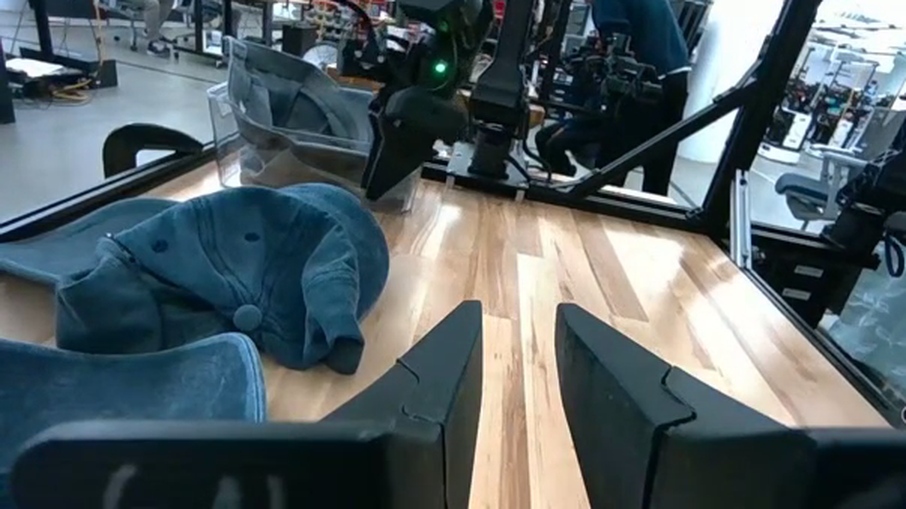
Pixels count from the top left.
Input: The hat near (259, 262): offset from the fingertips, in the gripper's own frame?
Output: Left by 0.174 m / down by 0.077 m / forward by 0.228 m
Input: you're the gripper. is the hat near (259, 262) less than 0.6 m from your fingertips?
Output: Yes
